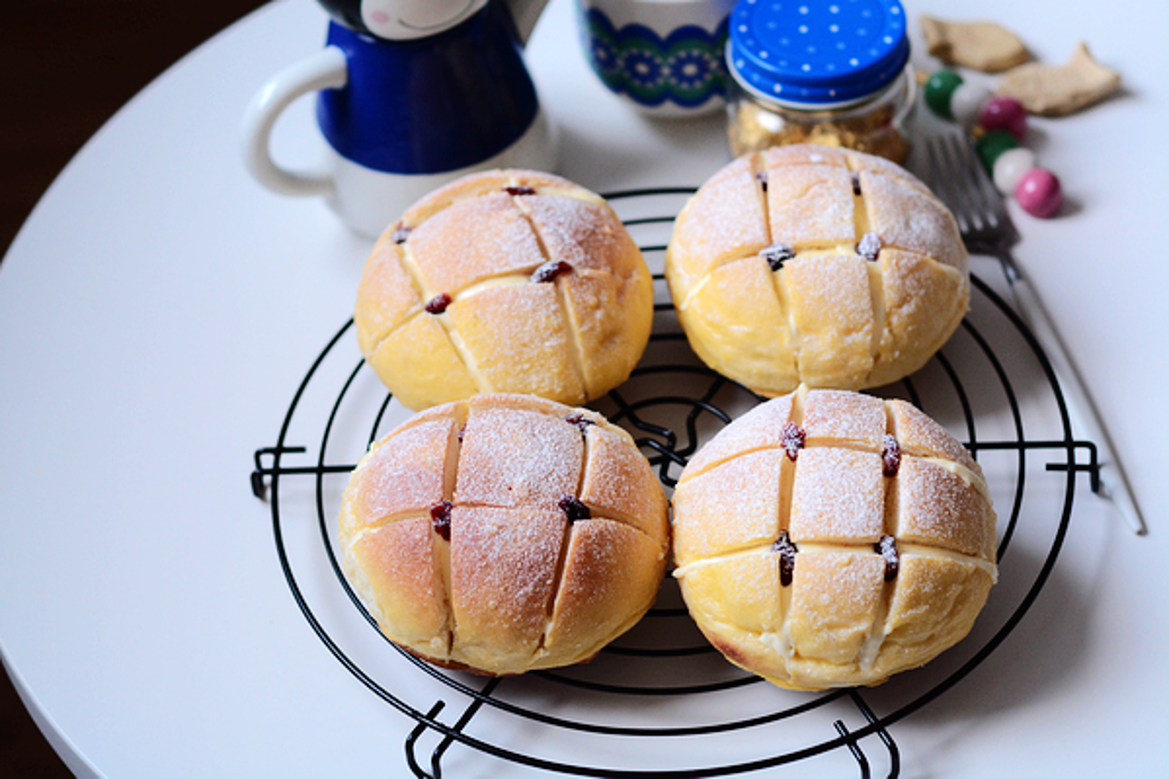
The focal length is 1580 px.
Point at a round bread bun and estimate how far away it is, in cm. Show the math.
Position in the image: (506, 535)
Edge pixels: (338, 535), (666, 532)
Span in the image = √((666 − 338)² + (535 − 532)²) = 328 px
True span ≈ 9.7 cm
Depth = focal length × true span ÷ span in the image = 1580 × 9.7 ÷ 328 = 46.7 cm
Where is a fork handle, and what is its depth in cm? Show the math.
Position in the image: (1076, 395)
Edge pixels: (1002, 248), (1142, 533)
Span in the image = √((1142 − 1002)² + (533 − 248)²) = 318 px
True span ≈ 10.8 cm
Depth = focal length × true span ÷ span in the image = 1580 × 10.8 ÷ 318 = 53.7 cm
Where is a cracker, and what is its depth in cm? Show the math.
Position in the image: (1060, 84)
Edge pixels: (998, 90), (1119, 77)
Span in the image = √((1119 − 998)² + (90 − 77)²) = 122 px
True span ≈ 4.8 cm
Depth = focal length × true span ÷ span in the image = 1580 × 4.8 ÷ 122 = 62.2 cm
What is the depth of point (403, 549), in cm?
46.5
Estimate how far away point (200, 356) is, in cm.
58.7
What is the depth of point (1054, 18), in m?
0.66
